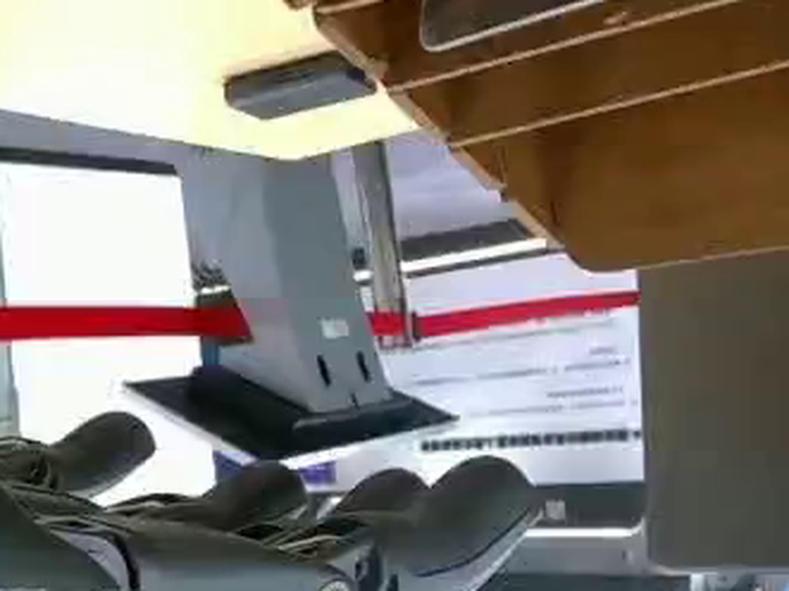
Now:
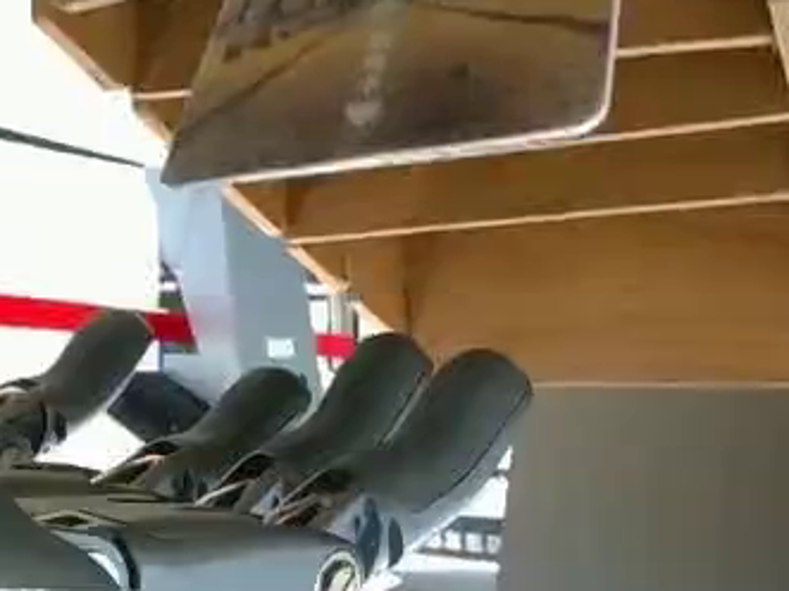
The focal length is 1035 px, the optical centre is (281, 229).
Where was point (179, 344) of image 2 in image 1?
[232, 336]
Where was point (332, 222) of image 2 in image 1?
[492, 118]
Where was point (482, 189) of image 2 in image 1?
[643, 65]
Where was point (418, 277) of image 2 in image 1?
[561, 177]
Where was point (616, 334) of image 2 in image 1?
[767, 201]
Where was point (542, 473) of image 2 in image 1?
[679, 366]
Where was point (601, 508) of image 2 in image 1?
[744, 391]
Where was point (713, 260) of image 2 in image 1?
out of view
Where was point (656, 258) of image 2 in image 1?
out of view
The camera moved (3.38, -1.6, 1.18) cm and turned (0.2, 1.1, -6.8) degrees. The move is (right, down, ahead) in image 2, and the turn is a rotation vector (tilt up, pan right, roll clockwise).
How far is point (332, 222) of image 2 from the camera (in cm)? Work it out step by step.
In image 1: (492, 118)
Lens distortion: small
Corrected for the turn = (492, 118) rotated by (-0.2, -1.1, 6.8) degrees = (483, 147)
Shift in x = 483 - 332 = 151 px
Pixels from centre = 483 - 281 = 202 px
Depth = (focal length * move right - pixels from centre * move ahead) / shift = (1035 * 3.38 - 202 * 1.18) / 151 = (3498.3 - 238.36) / 151 = 3259.94 / 151 = 21.6 cm
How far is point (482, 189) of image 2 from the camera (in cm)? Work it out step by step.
In image 1: (643, 65)
Lens distortion: small
Corrected for the turn = (643, 65) rotated by (-0.2, -1.1, 6.8) degrees = (637, 112)
Shift in x = 637 - 482 = 155 px
Pixels from centre = 637 - 281 = 356 px
Depth = (focal length * move right - pixels from centre * move ahead) / shift = (1035 * 3.38 - 356 * 1.18) / 155 = (3498.3 - 420.08) / 155 = 3078.22 / 155 = 19.9 cm
